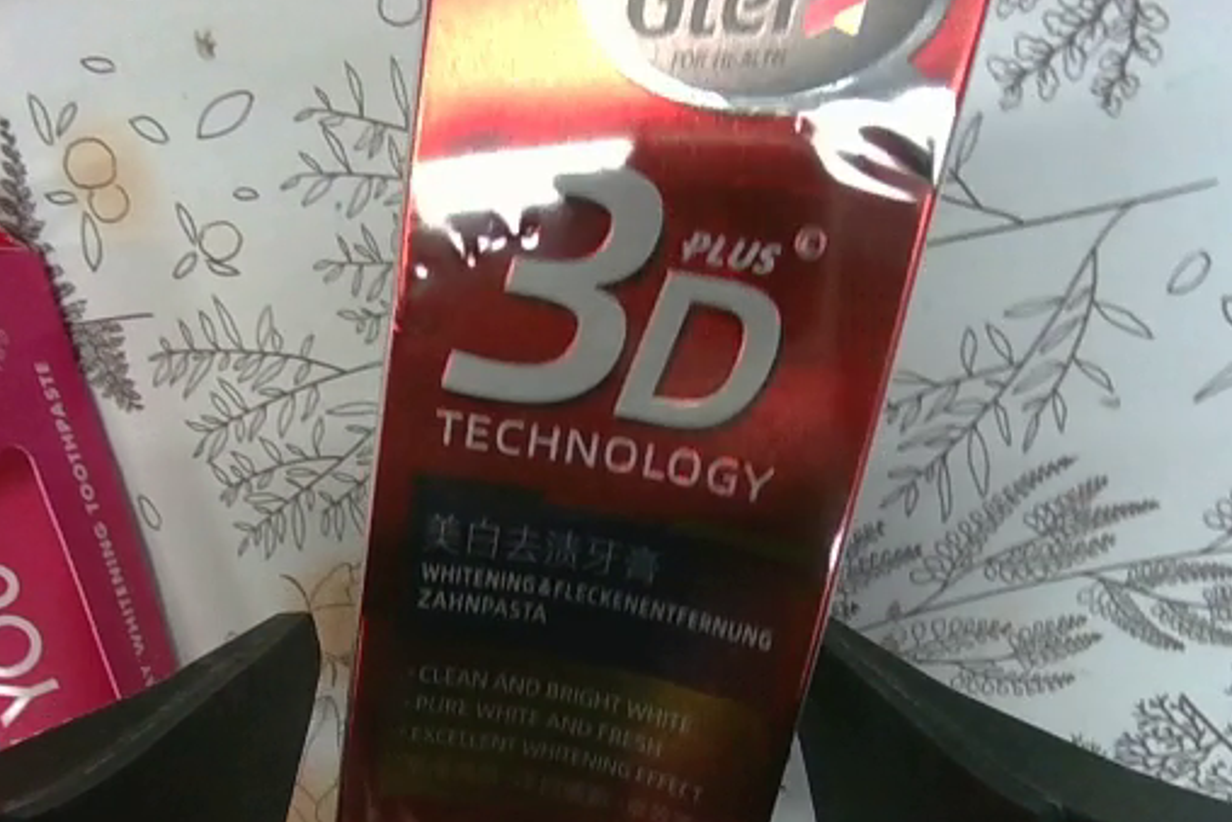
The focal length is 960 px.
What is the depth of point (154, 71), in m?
0.144
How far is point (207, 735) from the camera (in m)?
0.105
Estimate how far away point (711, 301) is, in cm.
10.0
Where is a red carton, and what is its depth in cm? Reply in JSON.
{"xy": [685, 122], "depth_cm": 9.6}
